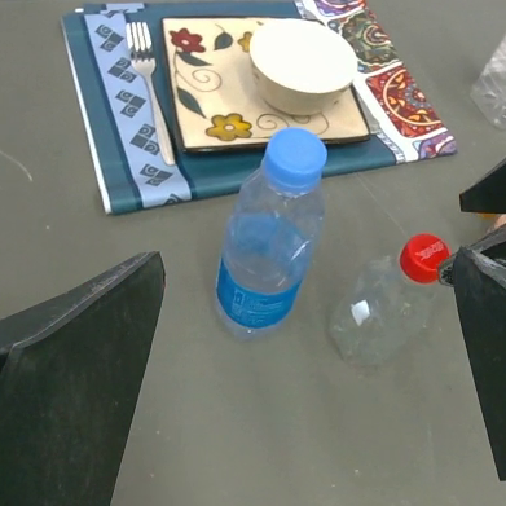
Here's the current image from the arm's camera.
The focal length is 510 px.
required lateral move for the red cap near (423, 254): right
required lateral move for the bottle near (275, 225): left
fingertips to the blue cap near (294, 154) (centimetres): 12.0
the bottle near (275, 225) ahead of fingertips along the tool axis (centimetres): 9.0
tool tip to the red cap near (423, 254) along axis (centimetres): 9.7
